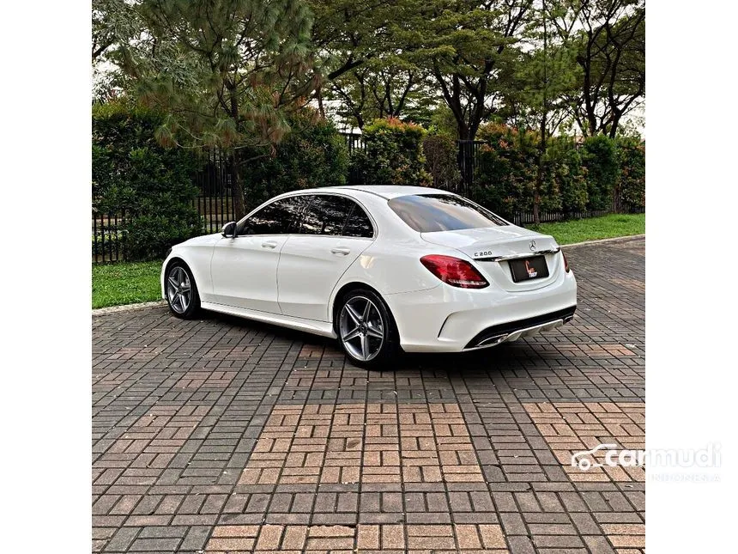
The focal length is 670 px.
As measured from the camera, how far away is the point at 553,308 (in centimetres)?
587

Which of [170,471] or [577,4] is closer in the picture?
[170,471]

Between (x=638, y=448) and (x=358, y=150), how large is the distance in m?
13.3

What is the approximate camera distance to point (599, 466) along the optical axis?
12.9 feet

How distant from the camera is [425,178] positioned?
57.3ft

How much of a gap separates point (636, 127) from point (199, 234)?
3926 centimetres

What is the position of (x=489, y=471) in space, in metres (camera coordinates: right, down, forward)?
(0.69, 1.12, 3.86)

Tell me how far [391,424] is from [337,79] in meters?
27.8

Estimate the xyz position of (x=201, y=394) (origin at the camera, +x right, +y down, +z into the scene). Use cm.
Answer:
(-134, 94, 535)

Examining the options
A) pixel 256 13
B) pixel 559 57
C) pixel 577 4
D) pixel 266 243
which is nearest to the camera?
pixel 266 243

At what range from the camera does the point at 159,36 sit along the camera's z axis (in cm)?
1202

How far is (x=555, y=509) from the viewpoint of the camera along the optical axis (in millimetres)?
3402

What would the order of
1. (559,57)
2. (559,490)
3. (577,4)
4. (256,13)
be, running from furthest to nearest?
(577,4)
(559,57)
(256,13)
(559,490)

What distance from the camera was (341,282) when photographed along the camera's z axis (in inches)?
240

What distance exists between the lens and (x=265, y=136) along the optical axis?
40.4 feet

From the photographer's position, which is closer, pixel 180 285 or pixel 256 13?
pixel 180 285

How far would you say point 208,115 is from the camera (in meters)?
12.3

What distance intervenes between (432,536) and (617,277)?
30.0 feet

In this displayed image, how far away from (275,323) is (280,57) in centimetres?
641

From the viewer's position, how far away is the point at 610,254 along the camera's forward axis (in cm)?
1468

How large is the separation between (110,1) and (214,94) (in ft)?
11.0

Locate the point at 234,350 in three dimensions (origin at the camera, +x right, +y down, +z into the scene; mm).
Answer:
(-1352, 734, 6766)

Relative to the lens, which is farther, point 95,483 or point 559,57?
point 559,57
